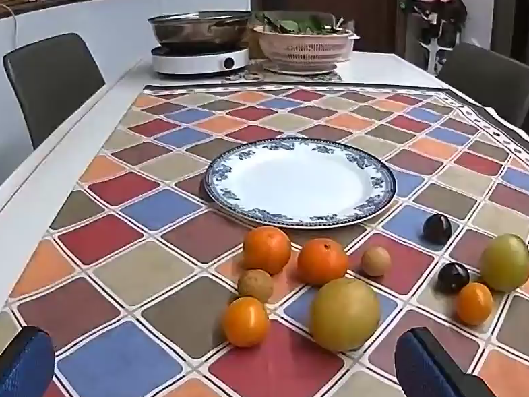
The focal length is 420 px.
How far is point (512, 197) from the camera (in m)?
0.43
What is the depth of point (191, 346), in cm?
28.0
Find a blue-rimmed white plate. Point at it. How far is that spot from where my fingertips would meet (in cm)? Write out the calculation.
Where the fingertips would meet: at (223, 320), depth ≈ 13.1 cm
Blue-rimmed white plate: at (275, 182), depth ≈ 47.7 cm
Forward = object depth - fingertip depth = 47.7 - 13.1 = 34.6 cm
Right of the fingertips ≈ 6.0 cm
Down from the fingertips ≈ -7.0 cm
Total distance = √(forward² + right² + down²) = √(34.6² + 6.0² + (-7.0)²) = 35.8 cm
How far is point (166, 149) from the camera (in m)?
0.58
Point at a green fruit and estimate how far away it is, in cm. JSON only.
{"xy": [504, 261], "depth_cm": 28.2}
